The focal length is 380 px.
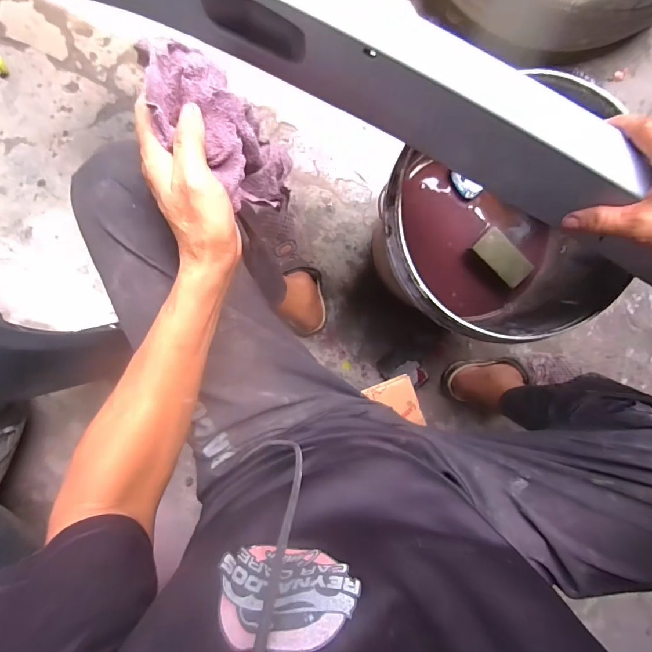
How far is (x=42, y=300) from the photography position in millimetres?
820

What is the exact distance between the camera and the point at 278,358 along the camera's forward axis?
44.8 centimetres

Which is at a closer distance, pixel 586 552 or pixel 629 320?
pixel 586 552

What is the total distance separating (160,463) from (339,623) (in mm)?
212

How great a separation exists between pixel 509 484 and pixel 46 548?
46.2cm

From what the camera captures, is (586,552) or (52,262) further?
(52,262)

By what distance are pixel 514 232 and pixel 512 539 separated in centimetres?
44.1

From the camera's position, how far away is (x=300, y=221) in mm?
772

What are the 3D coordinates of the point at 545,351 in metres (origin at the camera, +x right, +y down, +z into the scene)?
(0.464, 0.053, 0.811)

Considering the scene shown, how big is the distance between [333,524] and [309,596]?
0.070 m

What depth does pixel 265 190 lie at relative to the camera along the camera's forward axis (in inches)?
16.18

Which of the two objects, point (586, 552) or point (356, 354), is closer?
point (586, 552)

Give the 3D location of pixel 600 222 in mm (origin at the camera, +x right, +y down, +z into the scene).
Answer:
(231, -87, 323)

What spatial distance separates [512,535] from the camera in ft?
1.426

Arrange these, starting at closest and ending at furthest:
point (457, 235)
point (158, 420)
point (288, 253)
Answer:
point (158, 420)
point (457, 235)
point (288, 253)

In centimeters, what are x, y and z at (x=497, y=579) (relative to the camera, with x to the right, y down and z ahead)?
(12.4, 18.3, 27.6)

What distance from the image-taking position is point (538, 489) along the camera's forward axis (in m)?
0.449

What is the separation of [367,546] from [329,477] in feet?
0.228

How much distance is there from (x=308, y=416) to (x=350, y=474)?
5.30 inches

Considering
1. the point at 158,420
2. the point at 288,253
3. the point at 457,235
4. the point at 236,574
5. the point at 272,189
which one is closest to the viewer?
the point at 236,574

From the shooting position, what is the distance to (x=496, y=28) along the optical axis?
71.4 cm

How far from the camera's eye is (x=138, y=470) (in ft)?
1.063

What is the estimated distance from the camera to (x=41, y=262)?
31.86 inches
